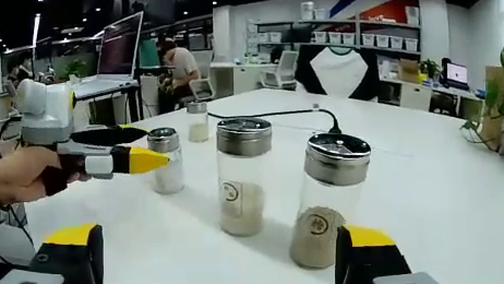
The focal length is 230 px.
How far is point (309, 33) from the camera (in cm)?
341.6
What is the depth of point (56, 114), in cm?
20.8
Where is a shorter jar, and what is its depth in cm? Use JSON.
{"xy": [164, 141], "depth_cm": 29.3}
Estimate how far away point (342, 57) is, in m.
1.069
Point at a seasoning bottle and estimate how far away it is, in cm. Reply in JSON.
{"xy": [336, 163], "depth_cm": 14.3}
